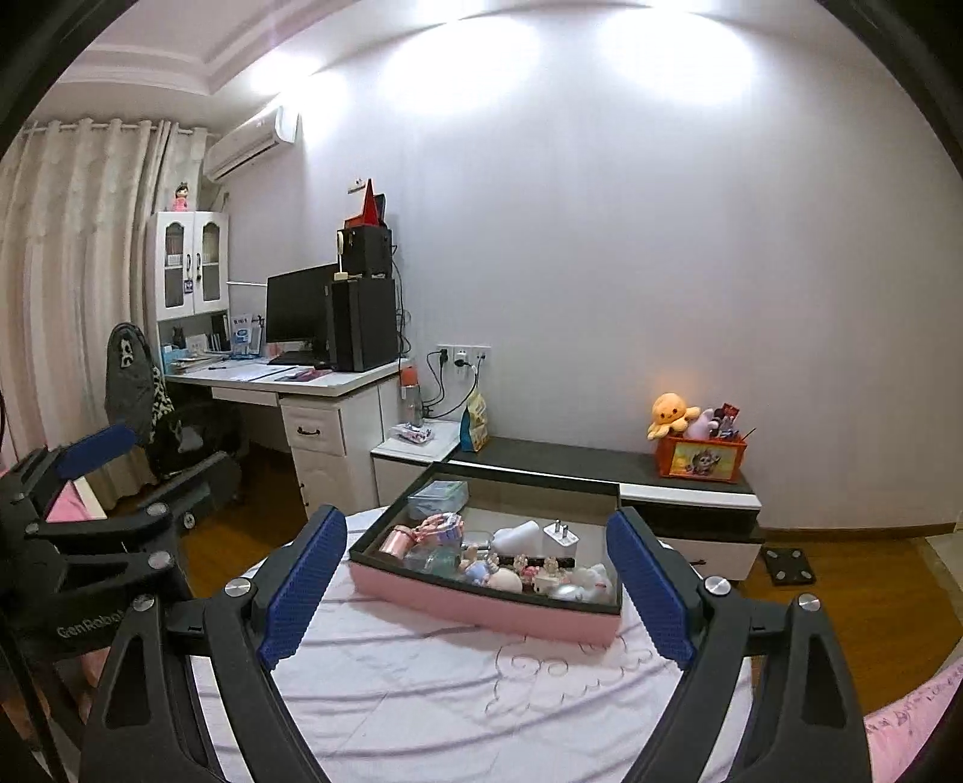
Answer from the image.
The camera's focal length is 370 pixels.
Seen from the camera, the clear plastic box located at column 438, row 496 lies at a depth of 47.8 cm.
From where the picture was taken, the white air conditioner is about 137.4 cm away.
